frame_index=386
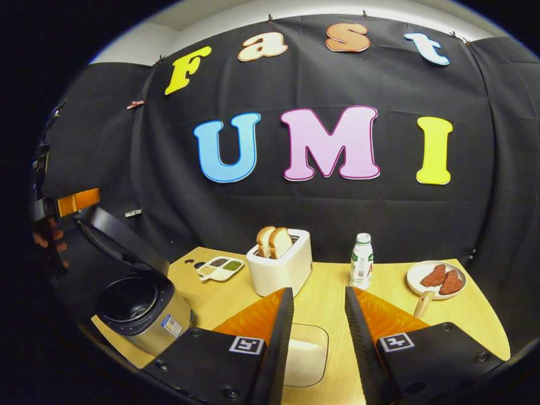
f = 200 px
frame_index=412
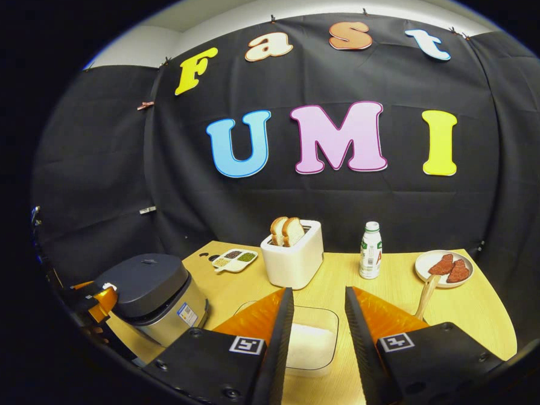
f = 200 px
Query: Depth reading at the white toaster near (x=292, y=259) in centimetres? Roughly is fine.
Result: 47 centimeters
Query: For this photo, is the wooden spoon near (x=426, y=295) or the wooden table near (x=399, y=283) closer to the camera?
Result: the wooden spoon
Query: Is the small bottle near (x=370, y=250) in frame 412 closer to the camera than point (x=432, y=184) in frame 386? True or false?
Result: true
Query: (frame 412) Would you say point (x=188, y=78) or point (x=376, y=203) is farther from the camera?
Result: point (x=188, y=78)
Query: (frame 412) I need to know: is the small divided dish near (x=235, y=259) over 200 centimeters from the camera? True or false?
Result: false
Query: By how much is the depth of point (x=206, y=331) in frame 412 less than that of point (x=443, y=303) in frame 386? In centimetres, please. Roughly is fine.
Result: 20 centimeters
